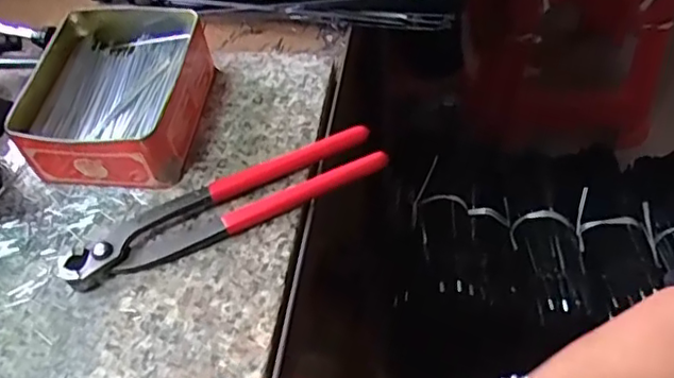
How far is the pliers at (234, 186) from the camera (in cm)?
38.7
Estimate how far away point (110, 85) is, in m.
0.395
